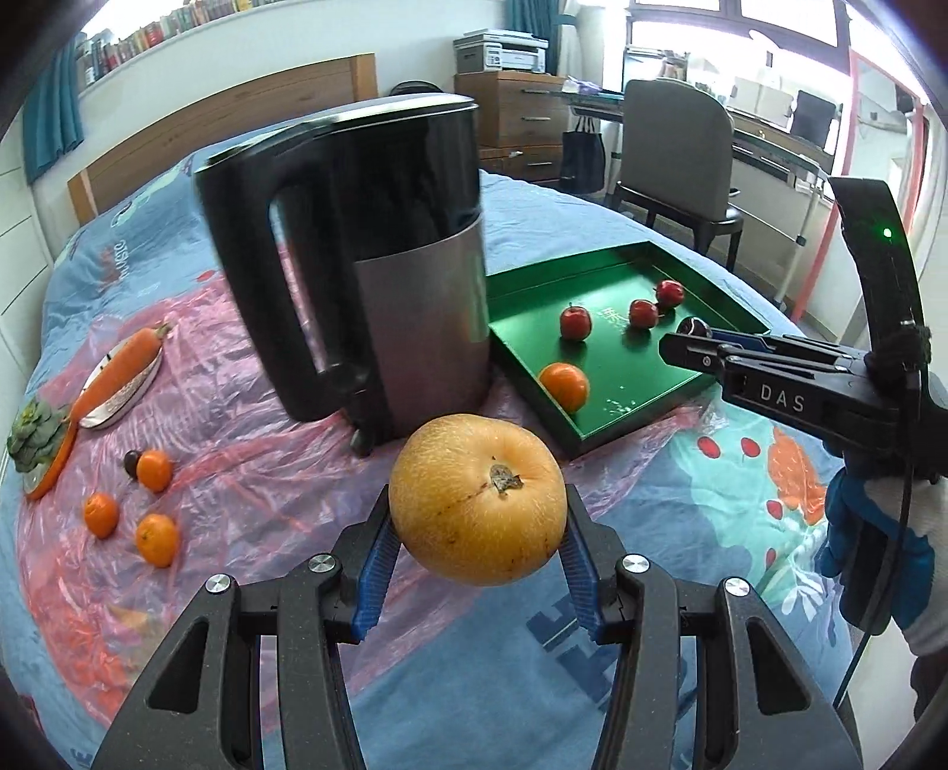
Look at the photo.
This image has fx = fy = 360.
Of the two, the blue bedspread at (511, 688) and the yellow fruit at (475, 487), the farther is the blue bedspread.
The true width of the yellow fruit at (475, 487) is 2 in.
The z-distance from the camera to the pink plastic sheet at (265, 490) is 10 in.
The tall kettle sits 6 in from the camera.
